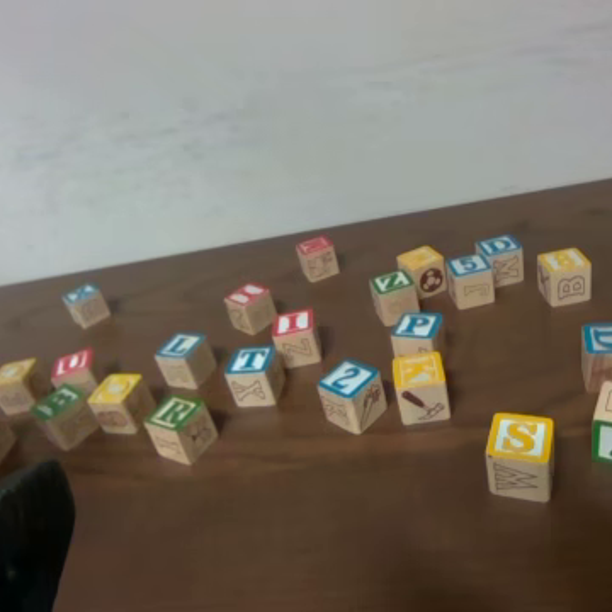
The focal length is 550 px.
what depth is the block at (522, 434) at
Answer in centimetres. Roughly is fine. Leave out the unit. 28
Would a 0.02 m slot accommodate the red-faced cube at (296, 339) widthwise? No.
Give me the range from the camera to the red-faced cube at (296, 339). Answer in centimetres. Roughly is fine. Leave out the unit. 40
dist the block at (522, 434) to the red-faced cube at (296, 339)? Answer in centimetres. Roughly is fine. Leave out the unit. 18
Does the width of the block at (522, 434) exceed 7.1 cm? No.
